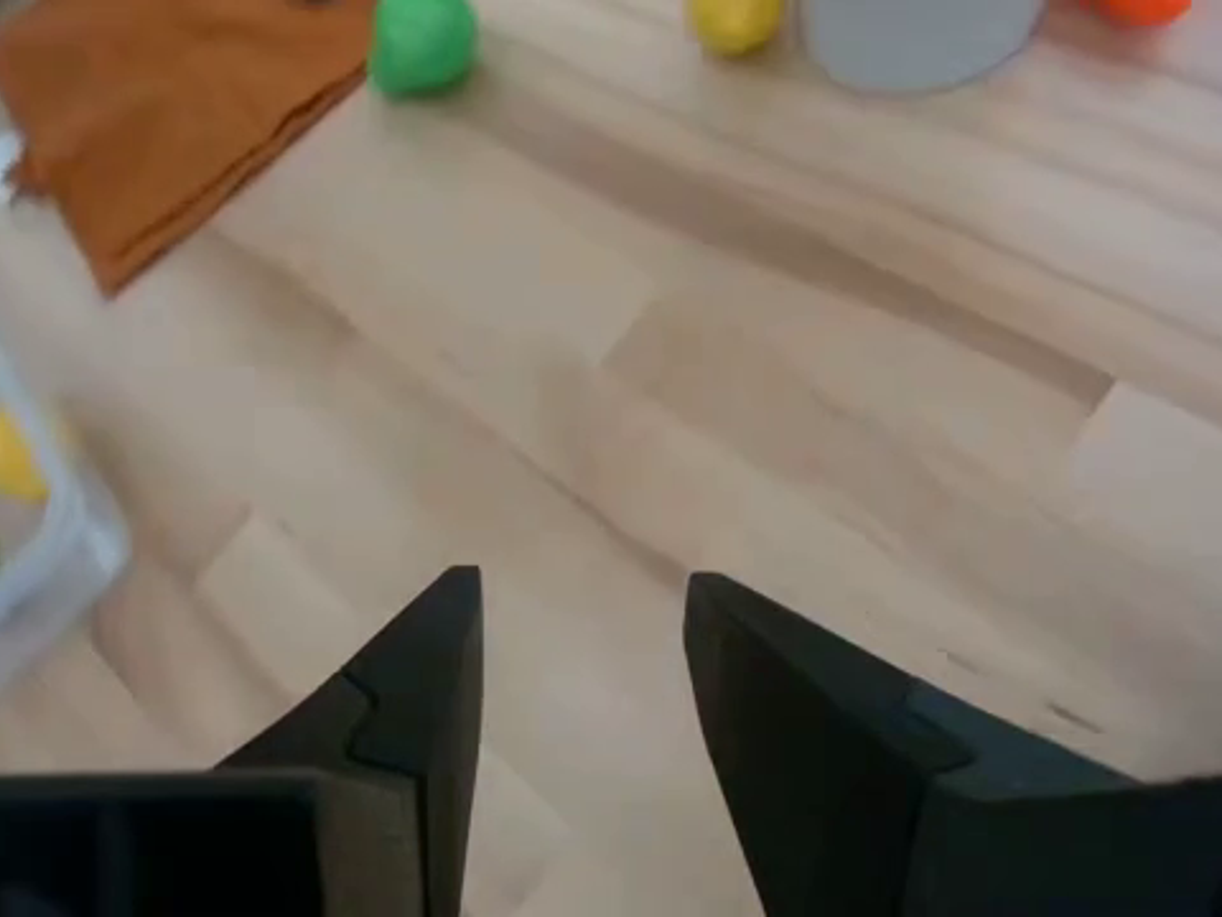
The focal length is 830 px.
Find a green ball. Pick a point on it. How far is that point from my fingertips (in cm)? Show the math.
Where the fingertips would meet: at (572, 608), depth ≈ 10.9 cm
Green ball: at (423, 54), depth ≈ 38.9 cm
Ahead = object depth − fingertip depth = 38.9 − 10.9 = 28.0 cm
Right of the fingertips ≈ -4.2 cm
Down from the fingertips ≈ -21.3 cm
Total distance = √(ahead² + right² + down²) = √(28.0² + (-4.2)² + (-21.3)²) = 35.4 cm
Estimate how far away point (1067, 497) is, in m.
0.267
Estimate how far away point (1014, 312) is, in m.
0.292
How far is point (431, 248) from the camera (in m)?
0.385
